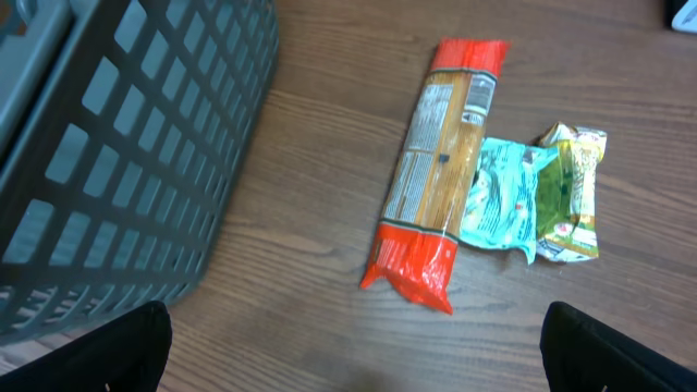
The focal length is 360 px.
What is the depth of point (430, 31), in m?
0.443
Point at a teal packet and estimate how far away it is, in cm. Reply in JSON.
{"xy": [499, 217], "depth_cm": 34.0}
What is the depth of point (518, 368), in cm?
32.7
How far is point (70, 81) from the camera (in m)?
0.141
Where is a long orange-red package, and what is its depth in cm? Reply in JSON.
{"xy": [415, 245], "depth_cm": 33.0}
